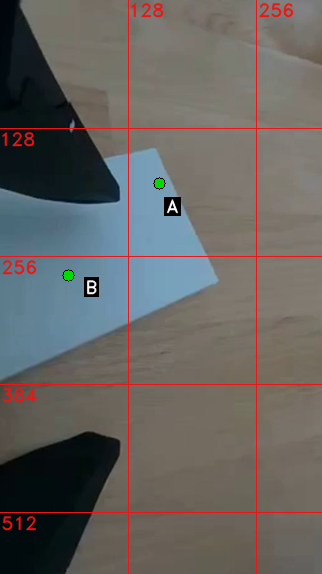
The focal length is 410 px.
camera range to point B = 12 cm
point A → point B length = 5 cm
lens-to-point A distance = 14 cm
